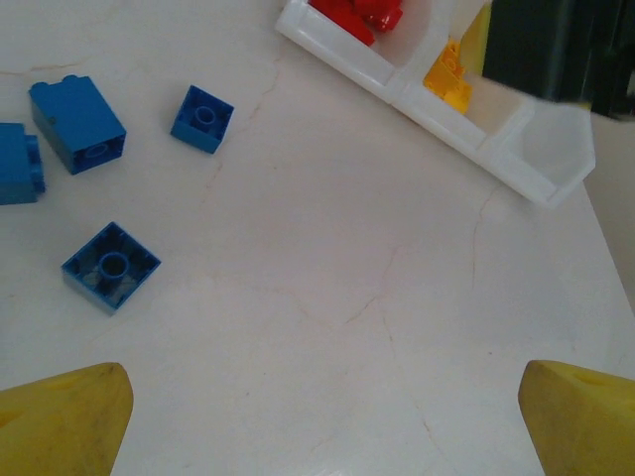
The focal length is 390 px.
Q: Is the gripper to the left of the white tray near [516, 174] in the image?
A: yes
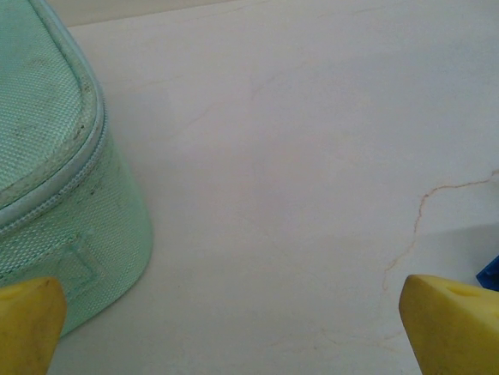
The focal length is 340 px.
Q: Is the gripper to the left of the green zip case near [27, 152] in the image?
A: no
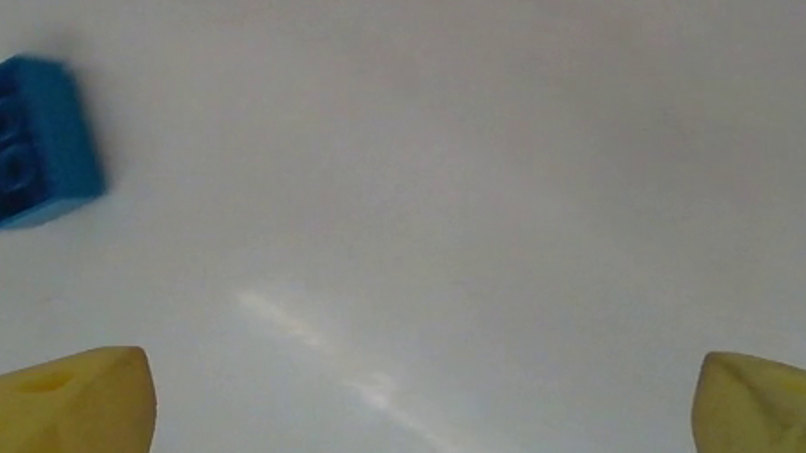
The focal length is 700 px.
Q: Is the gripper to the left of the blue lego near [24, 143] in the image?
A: no
